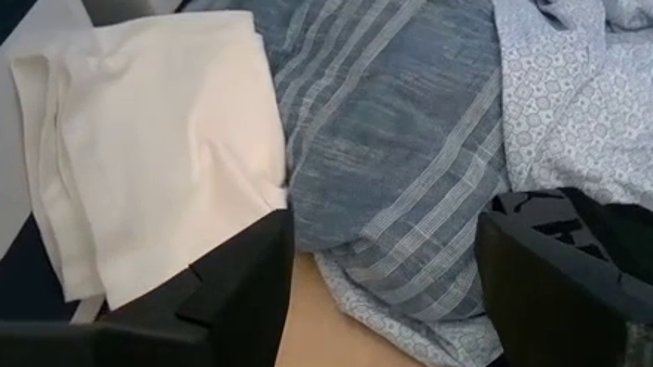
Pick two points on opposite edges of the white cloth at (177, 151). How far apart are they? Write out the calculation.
Actual size ~ 12.2 cm
Endpoints: (30, 186), (280, 127)
Apparent size = sqrt((280 - 30)**2 + (186 - 127)**2) = 257 px
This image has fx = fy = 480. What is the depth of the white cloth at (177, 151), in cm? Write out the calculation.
Depth = focal length * actual size / apparent size = 480 * 12.2 / 257 = 22.8 cm
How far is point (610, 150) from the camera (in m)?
0.231
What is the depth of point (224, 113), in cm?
25.4
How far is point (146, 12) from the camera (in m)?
0.291
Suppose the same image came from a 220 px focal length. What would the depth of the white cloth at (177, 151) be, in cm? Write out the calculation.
Depth = focal length * actual size / apparent size = 220 * 12.2 / 257 = 10.4 cm
